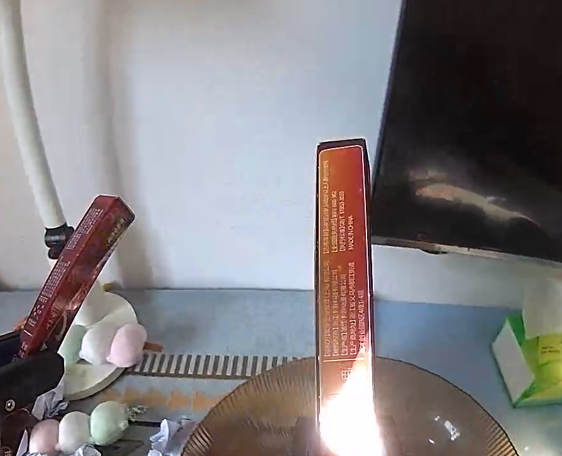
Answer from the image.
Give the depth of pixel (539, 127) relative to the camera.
23.4cm

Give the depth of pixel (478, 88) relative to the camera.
22.9cm

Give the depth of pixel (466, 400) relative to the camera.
26.7cm

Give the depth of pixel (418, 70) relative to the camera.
23.1cm

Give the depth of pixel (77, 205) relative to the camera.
42.8cm

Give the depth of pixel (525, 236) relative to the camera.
28.3cm

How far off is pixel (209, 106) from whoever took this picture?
36.1cm

